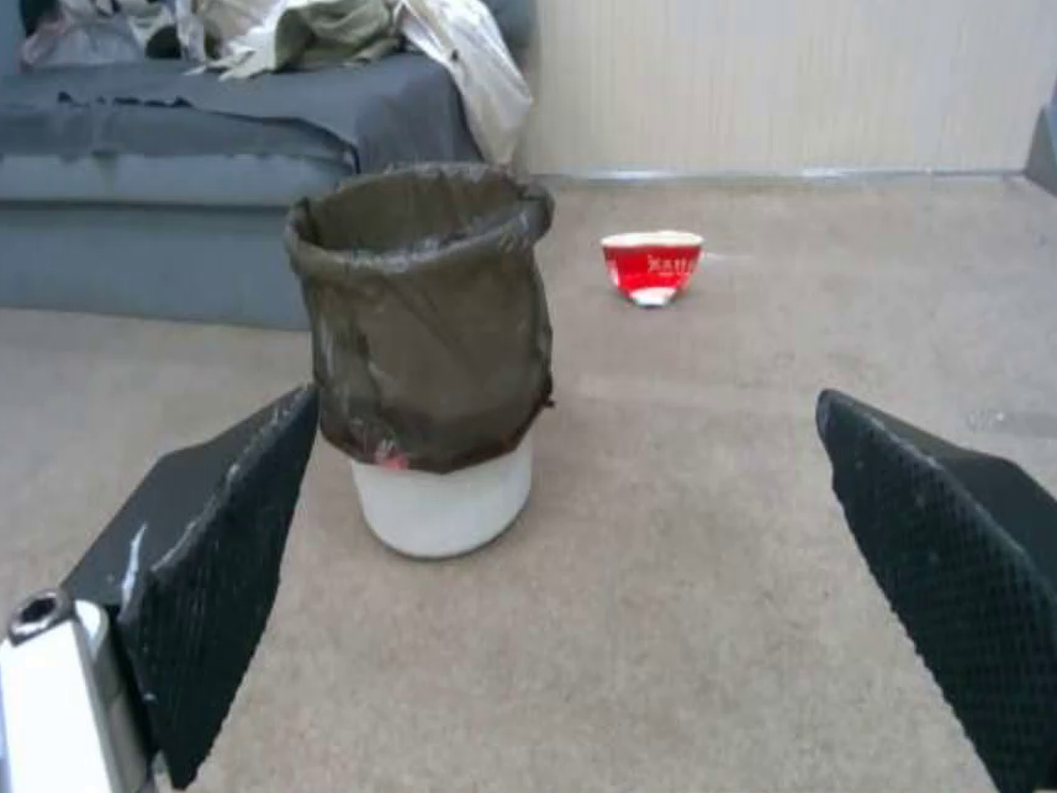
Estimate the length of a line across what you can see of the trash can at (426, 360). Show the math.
True span ≈ 22.3 cm
Endpoints: (313, 360), (550, 360)
Span in pixels = 550 - 313 = 237 px
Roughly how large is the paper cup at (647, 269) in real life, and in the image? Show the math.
True span ≈ 14.0 cm
Endpoints: (608, 271), (696, 267)
Span in pixels = √((696 - 608)² + (271 - 267)²) = 88 px
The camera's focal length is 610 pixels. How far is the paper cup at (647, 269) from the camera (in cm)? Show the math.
Distance = focal length × true span / span in pixels = 610 × 14.0 / 88 = 97.0 cm
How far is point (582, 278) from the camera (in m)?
1.116
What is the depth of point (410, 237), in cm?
70.5
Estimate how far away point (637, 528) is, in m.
0.620
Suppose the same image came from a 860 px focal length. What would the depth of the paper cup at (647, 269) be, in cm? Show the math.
Distance = focal length × true span / span in pixels = 860 × 14.0 / 88 = 136.8 cm
